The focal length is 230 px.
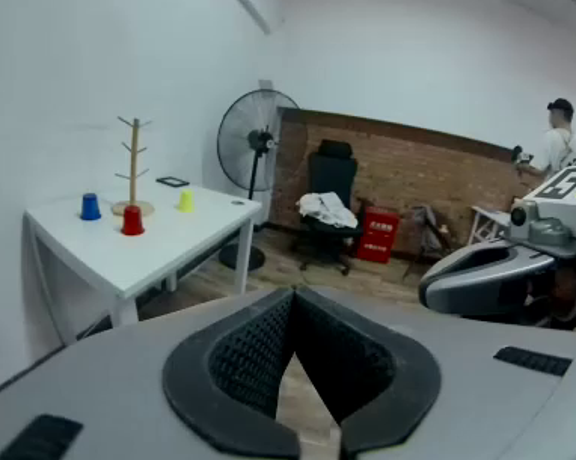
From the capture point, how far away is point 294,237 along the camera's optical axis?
8.775ft

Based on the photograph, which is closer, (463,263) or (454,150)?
(463,263)

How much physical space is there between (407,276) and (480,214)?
1098 mm

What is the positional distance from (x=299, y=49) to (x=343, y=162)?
1269 mm

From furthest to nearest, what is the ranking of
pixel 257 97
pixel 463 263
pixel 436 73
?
pixel 436 73, pixel 257 97, pixel 463 263

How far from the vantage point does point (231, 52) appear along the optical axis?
135.0 centimetres

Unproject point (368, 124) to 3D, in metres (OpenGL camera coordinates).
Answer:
(0.859, 1.080, -2.128)

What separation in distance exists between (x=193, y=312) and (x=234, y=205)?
989 mm

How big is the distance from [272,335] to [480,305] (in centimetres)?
14.4

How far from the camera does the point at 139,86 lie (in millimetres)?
818

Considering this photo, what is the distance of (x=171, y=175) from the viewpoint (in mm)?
1262

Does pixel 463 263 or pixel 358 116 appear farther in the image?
pixel 358 116

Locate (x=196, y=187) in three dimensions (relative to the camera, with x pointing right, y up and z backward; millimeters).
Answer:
(-507, 221, -1195)

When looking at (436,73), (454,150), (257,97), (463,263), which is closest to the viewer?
(463,263)

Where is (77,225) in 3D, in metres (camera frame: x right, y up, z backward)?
(-0.653, -0.020, -0.571)

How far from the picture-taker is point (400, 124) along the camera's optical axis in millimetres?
1920

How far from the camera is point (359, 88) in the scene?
1.86 meters

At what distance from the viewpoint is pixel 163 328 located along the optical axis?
78 millimetres

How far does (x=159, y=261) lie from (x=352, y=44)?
2.41 metres

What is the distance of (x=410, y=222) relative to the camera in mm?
2382

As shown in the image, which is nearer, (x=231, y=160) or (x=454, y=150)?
(x=231, y=160)

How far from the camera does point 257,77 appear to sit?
6.068ft

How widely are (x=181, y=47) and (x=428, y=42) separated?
7.368ft
